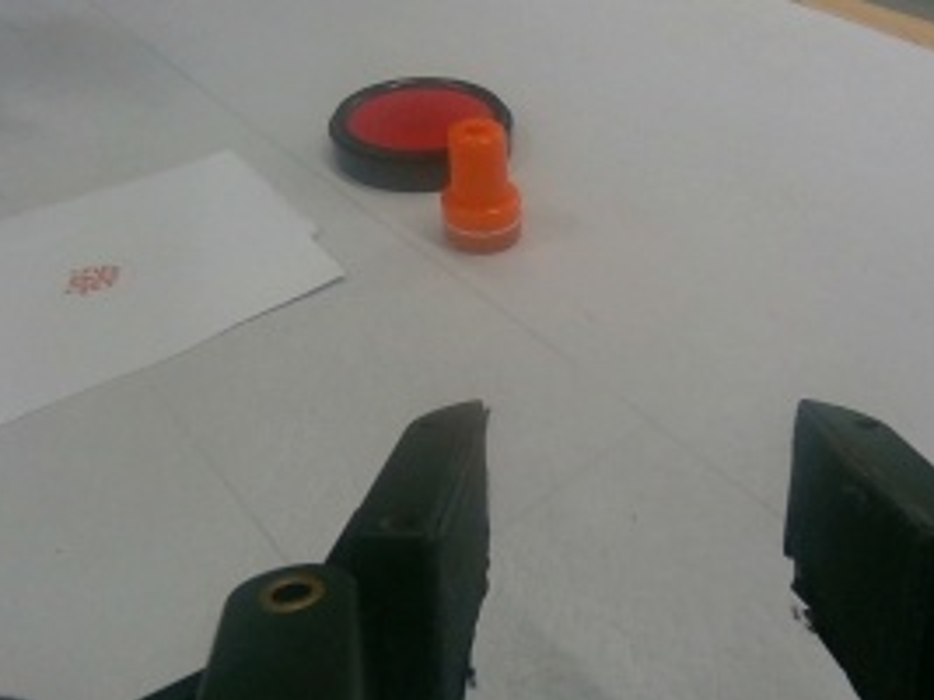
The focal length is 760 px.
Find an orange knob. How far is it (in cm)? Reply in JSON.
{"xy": [477, 201], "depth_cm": 24.0}
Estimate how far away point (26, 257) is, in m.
0.243
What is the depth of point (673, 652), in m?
0.157
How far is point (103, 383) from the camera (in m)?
0.205
